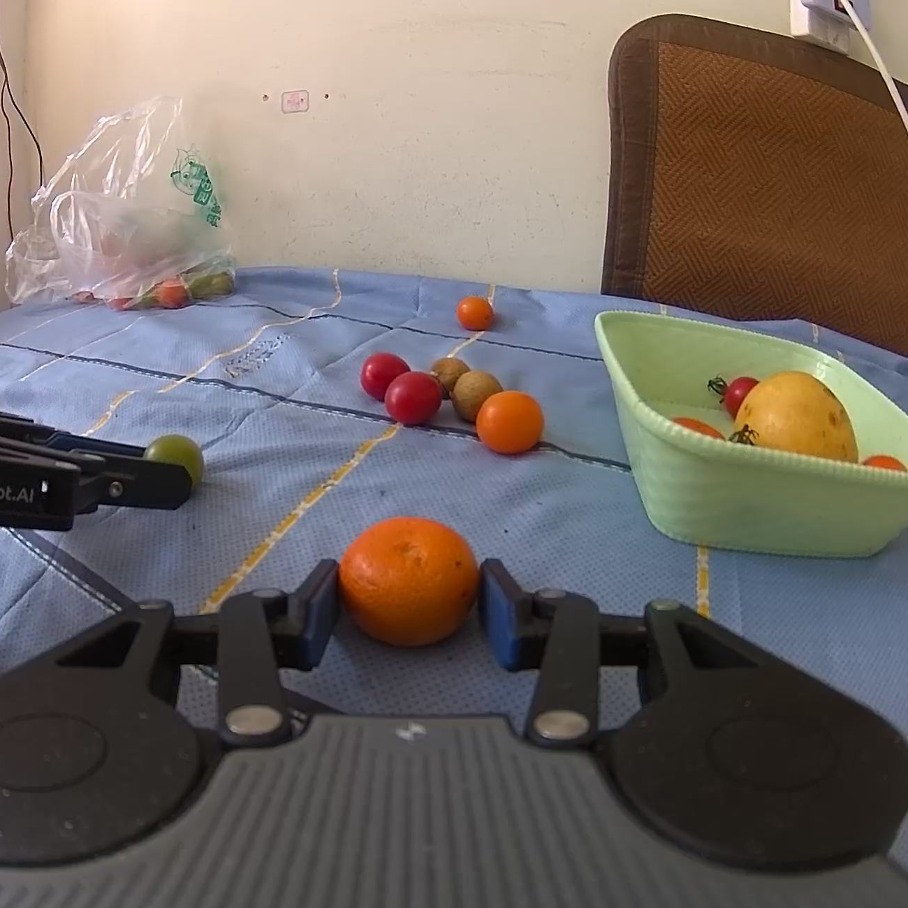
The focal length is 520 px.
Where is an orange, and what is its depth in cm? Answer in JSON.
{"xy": [410, 580], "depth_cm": 12.4}
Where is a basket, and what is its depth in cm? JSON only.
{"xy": [767, 510], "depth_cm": 15.8}
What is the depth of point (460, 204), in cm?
45.5
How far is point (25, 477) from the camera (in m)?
0.12
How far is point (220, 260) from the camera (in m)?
0.54
